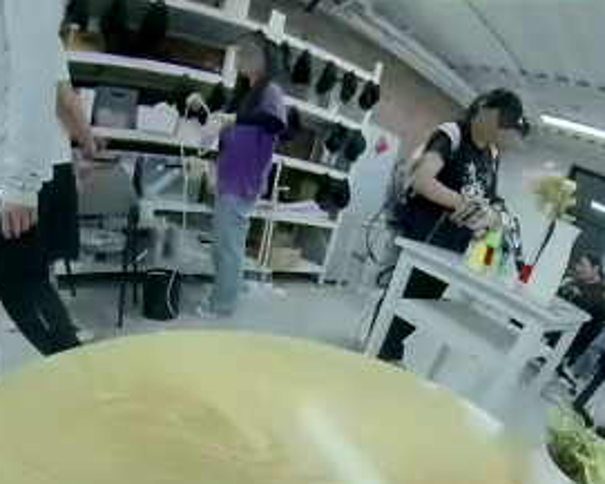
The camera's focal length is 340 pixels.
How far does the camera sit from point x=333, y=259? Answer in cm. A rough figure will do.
Depth: 349 cm.
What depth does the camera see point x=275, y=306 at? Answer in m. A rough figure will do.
Depth: 2.60 m.
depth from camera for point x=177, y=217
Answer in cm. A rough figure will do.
Looks like 236 cm.
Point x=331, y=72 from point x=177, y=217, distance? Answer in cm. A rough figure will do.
Estimated: 163 cm.
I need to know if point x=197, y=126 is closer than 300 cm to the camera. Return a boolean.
True
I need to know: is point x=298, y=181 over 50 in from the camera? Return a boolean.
True
